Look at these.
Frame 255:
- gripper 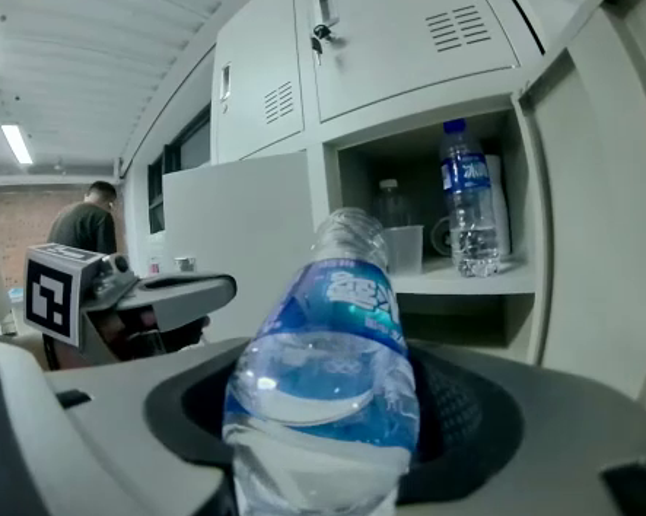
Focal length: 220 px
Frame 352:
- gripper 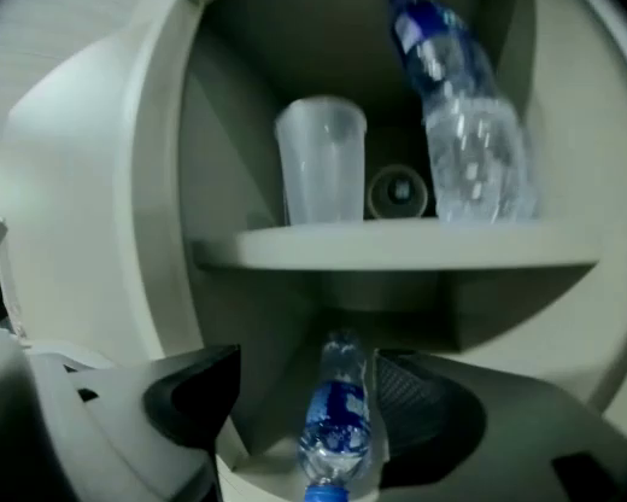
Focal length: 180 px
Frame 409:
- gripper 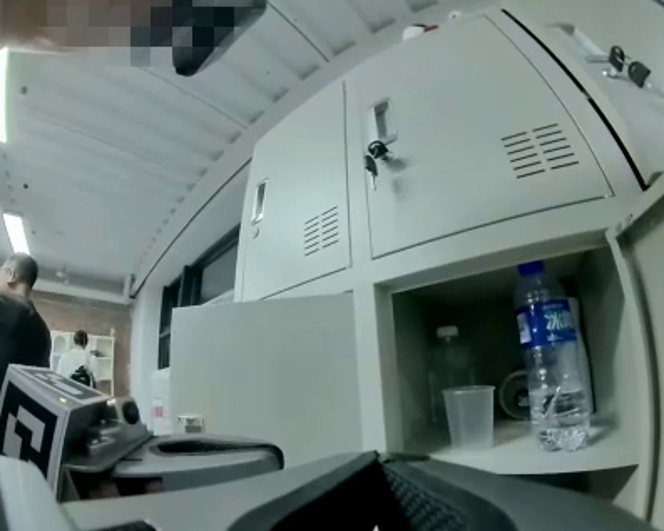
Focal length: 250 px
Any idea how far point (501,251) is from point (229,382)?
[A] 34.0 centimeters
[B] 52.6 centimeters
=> A
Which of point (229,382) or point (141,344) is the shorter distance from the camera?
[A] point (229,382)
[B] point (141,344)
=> A
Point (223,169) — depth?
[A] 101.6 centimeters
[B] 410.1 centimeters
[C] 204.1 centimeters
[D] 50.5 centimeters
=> C
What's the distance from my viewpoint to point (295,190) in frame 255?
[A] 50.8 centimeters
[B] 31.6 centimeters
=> B
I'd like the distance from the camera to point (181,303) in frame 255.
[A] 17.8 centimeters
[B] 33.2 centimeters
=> A
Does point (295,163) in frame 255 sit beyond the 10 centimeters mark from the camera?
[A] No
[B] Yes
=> B
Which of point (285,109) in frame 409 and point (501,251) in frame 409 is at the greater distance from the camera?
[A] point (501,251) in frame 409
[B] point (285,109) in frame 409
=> B
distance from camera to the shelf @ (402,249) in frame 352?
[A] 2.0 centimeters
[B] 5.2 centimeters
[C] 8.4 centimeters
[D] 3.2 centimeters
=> C
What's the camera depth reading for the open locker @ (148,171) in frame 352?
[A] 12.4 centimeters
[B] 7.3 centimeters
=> B
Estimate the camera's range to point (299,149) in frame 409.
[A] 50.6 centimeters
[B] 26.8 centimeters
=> A
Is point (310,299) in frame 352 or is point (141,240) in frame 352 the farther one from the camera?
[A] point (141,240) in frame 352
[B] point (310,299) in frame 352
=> B
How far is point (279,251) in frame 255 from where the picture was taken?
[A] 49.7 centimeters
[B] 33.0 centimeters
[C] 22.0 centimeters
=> B
